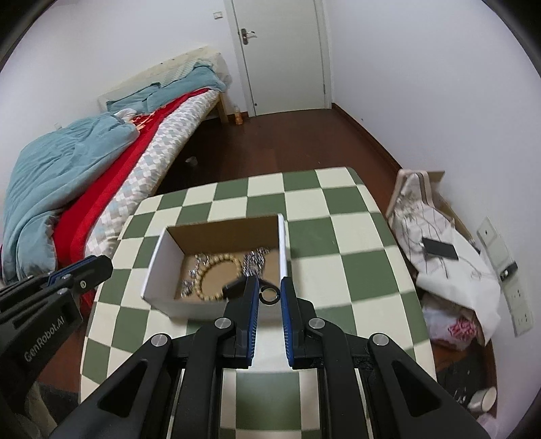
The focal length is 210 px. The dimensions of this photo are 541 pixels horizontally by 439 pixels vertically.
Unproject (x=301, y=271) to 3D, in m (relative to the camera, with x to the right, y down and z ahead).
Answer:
(0.044, 0.057, 0.279)

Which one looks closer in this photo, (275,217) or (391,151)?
(275,217)

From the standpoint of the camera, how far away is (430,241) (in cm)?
50.7

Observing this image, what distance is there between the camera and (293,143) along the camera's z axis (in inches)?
55.96

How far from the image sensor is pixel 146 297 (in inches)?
8.25

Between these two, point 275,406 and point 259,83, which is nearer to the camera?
point 275,406

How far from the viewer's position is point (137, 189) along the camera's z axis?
1.719 feet

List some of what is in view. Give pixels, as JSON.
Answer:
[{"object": "wooden bead bracelet", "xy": [219, 266]}, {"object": "small black ring", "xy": [269, 295]}, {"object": "silver chain", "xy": [191, 273]}]

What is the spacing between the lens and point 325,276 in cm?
26.8

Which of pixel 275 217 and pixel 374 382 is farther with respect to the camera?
pixel 275 217

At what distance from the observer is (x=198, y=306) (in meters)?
0.207

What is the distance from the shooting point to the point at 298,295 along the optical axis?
0.256 metres

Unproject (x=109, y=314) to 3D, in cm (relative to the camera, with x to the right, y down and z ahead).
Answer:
(-27.6, 14.7, 25.9)

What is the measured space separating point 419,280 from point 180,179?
1.421 metres

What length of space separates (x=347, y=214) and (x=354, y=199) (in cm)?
4.3

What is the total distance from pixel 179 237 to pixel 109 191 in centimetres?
39.0

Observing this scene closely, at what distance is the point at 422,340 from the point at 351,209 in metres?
0.241

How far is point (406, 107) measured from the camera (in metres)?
0.744
